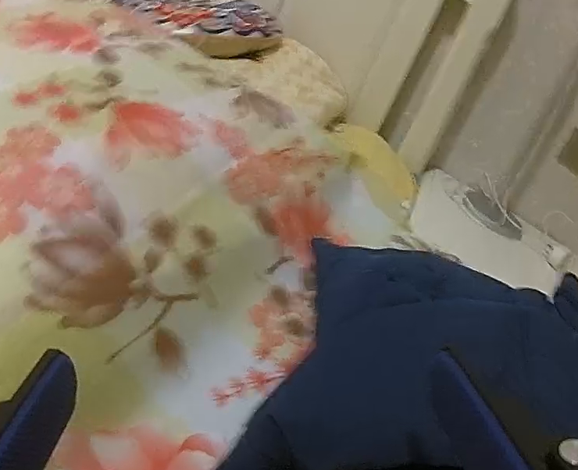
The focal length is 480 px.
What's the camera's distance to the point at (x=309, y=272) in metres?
Around 0.30 m
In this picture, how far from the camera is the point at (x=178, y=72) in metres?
Around 0.32 m
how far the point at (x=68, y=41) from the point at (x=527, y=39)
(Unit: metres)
Around 0.94 m
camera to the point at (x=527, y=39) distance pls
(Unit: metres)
Around 0.88 m
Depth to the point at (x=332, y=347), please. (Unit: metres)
Around 0.19 m
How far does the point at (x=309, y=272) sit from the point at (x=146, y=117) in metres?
Around 0.13 m
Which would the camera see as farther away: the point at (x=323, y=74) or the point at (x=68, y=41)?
The point at (x=323, y=74)
